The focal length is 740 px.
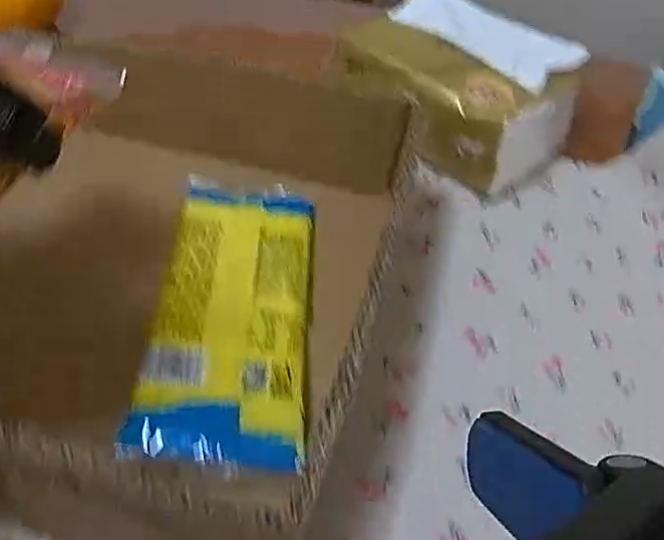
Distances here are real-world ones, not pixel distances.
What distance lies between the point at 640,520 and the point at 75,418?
258mm

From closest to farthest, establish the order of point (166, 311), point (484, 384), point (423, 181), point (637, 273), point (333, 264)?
1. point (166, 311)
2. point (484, 384)
3. point (333, 264)
4. point (637, 273)
5. point (423, 181)

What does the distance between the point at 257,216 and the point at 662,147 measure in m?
0.259

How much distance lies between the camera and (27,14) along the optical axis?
511 mm

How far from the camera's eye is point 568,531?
77mm

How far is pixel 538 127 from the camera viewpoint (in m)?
0.435

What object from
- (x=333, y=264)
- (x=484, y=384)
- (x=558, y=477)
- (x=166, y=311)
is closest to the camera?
(x=558, y=477)

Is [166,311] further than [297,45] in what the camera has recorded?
No

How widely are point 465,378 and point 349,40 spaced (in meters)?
0.229

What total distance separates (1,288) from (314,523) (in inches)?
7.24

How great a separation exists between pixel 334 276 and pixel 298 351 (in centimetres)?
6.9

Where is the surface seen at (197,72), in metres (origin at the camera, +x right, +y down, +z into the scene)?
(-0.072, -0.108, 0.394)

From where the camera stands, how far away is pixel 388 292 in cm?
37.9

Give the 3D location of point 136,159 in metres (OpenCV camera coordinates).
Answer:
(-0.112, -0.064, 0.419)

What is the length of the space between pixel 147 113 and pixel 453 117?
17.7 cm

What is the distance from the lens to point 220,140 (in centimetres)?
41.8

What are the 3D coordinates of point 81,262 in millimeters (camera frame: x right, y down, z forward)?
(-123, -3, 355)

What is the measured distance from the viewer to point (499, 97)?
0.417 metres

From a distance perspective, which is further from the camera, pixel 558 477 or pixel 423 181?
pixel 423 181

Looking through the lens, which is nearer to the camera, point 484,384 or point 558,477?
point 558,477

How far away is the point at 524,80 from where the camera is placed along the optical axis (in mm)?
432

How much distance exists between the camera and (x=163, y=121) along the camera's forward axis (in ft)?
1.369

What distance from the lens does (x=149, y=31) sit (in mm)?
558
